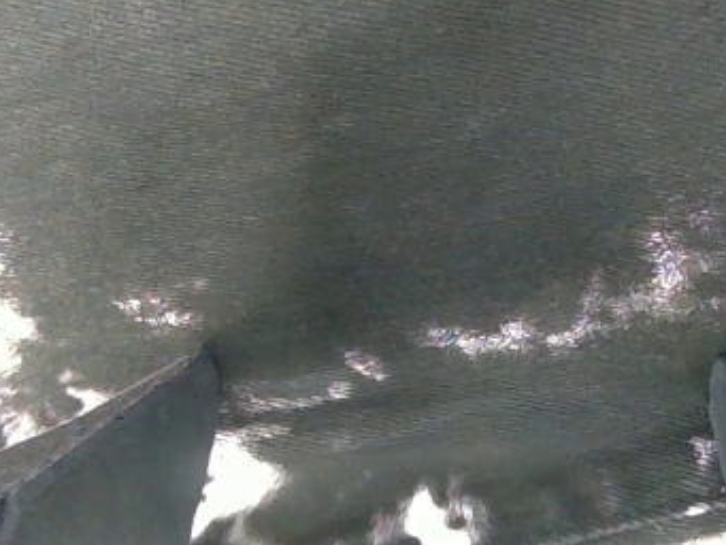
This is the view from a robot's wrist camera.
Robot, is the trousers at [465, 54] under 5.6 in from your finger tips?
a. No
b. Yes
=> b. Yes
